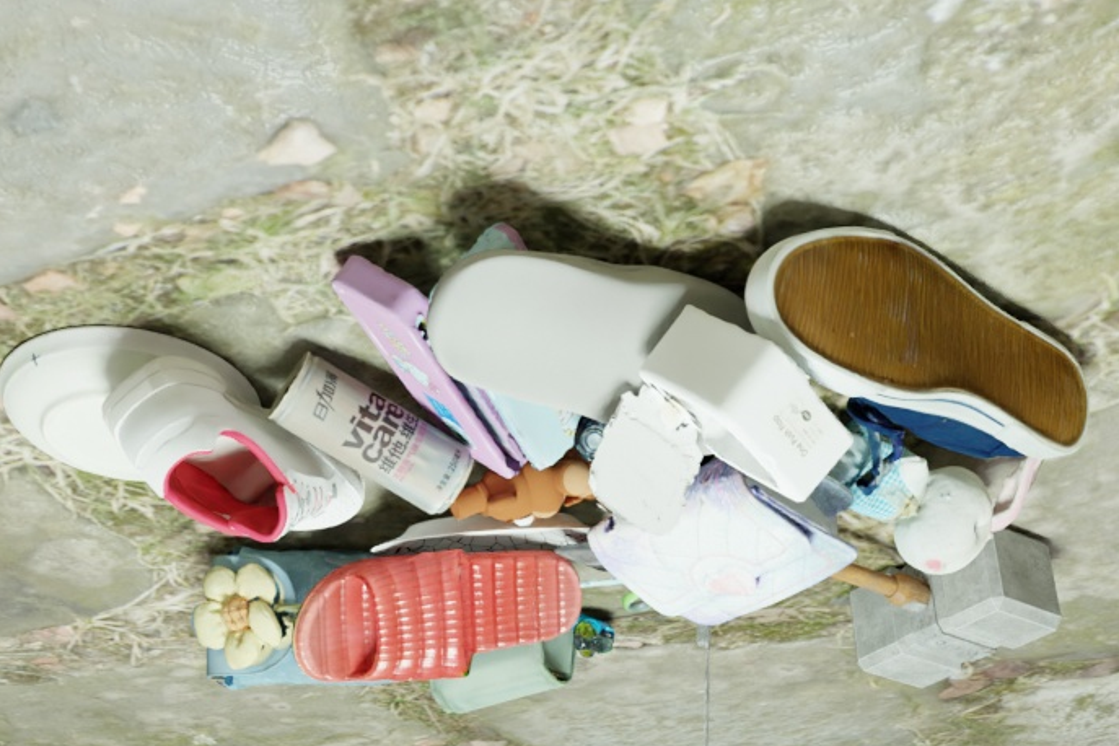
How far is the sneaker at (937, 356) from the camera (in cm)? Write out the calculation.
Edges: (770, 248), (1065, 454)
Real size across the view ~ 23.2 cm
Apparent size = sqrt((1065 - 770)**2 + (454 - 248)**2) = 360 px
Focal length ~ 1490 px
Depth = focal length * real size / apparent size = 1490 * 23.2 / 360 = 96.0 cm
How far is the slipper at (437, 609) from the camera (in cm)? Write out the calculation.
Edges: (298, 616), (581, 610)
Real size across the view ~ 22.4 cm
Apparent size = sqrt((581 - 298)**2 + (616 - 610)**2) = 283 px
Depth = focal length * real size / apparent size = 1490 * 22.4 / 283 = 117.9 cm
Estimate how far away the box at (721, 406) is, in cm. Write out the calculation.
Edges: (773, 342), (634, 526)
Real size across the view ~ 13.8 cm
Apparent size = sqrt((773 - 634)**2 + (526 - 342)**2) = 231 px
Depth = focal length * real size / apparent size = 1490 * 13.8 / 231 = 89.0 cm
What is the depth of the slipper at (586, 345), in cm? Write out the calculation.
Edges: (439, 283), (747, 326)
Real size across the view ~ 19.5 cm
Apparent size = sqrt((747 - 439)**2 + (326 - 283)**2) = 311 px
Depth = focal length * real size / apparent size = 1490 * 19.5 / 311 = 93.4 cm
